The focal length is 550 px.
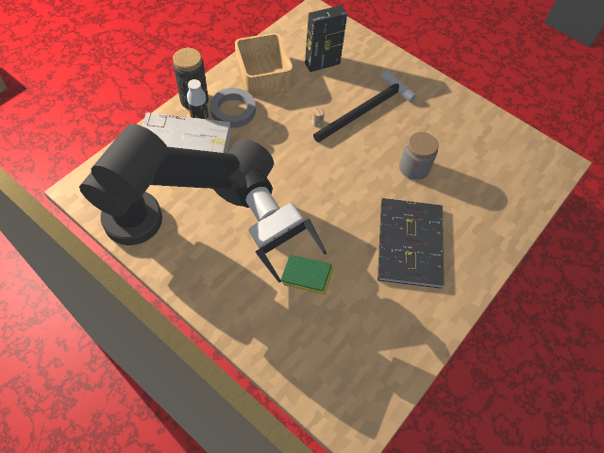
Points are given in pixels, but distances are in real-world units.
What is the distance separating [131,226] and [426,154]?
0.685 meters

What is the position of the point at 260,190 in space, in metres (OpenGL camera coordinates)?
(-0.087, 0.075, -1.145)

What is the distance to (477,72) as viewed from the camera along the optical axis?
8.764 feet

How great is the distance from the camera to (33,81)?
2.496 m

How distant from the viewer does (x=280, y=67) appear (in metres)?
1.533

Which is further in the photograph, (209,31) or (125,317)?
(209,31)

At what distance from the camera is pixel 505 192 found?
136.2 centimetres

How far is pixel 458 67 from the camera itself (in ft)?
8.796

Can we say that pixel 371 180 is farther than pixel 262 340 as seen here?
Yes

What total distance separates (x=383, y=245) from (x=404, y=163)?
0.732 feet

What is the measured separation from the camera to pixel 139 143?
1003 mm

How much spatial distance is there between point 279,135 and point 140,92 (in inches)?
52.09

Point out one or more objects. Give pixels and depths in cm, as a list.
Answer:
- sponge (307,275): 104.3 cm
- hammer (368,106): 145.1 cm
- bin (263,60): 154.3 cm
- jar (189,72): 132.8 cm

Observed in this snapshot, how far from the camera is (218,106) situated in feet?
4.715

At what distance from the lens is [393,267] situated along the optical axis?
1.226 m

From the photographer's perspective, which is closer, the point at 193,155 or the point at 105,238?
the point at 193,155

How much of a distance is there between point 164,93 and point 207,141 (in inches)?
50.55

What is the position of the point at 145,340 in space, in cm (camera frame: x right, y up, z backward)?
(-19.9, -14.5, -70.6)
